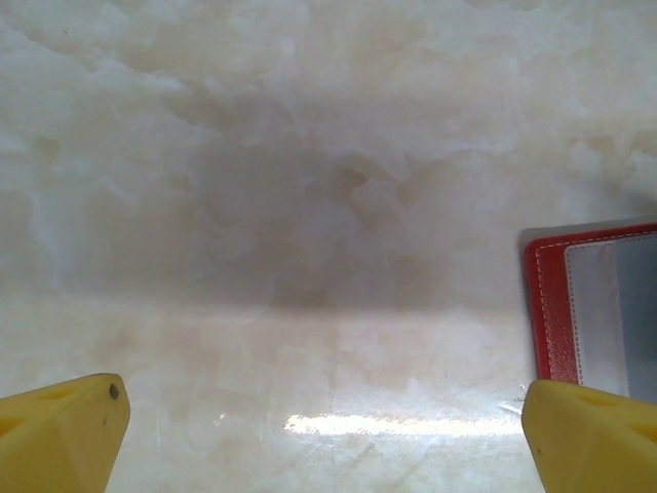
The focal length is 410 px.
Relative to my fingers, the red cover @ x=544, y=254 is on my right.
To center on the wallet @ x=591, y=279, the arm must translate right.
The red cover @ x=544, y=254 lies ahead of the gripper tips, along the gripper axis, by 70 millimeters.
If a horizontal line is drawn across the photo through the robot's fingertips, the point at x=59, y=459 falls below it.
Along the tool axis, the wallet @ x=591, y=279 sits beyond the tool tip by 66 millimeters.
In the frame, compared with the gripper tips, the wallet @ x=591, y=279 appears higher.
